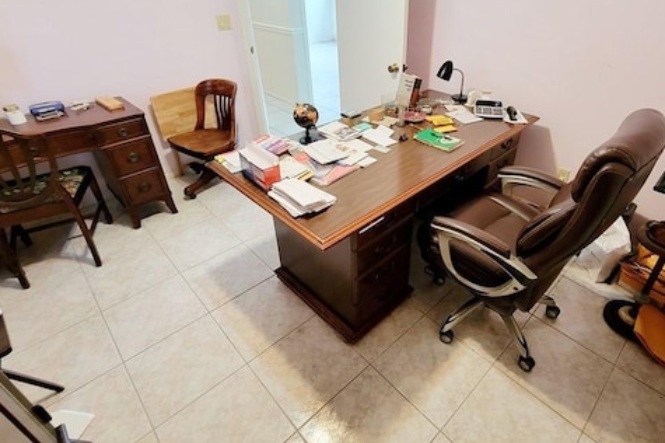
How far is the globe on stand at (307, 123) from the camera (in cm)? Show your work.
Edge pixels: (305, 103), (305, 144)
Actual size ~ 20.2 cm
Apparent size = 144 - 103 = 41 px
Focal length ~ 350 px
Depth = focal length * actual size / apparent size = 350 * 20.2 / 41 = 172.4 cm
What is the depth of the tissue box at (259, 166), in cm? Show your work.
Edge pixels: (240, 149), (280, 180)
Actual size ~ 20.9 cm
Apparent size = sqrt((280 - 240)**2 + (180 - 149)**2) = 51 px
Depth = focal length * actual size / apparent size = 350 * 20.9 / 51 = 143.4 cm
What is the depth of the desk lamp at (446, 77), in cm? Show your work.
Edge pixels: (441, 64), (466, 101)
Actual size ~ 26.7 cm
Apparent size = sqrt((466 - 441)**2 + (101 - 64)**2) = 45 px
Depth = focal length * actual size / apparent size = 350 * 26.7 / 45 = 207.7 cm
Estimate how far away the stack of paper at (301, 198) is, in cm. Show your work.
Edge pixels: (274, 183), (325, 210)
Actual size ~ 21.7 cm
Apparent size = sqrt((325 - 274)**2 + (210 - 183)**2) = 58 px
Depth = focal length * actual size / apparent size = 350 * 21.7 / 58 = 130.9 cm
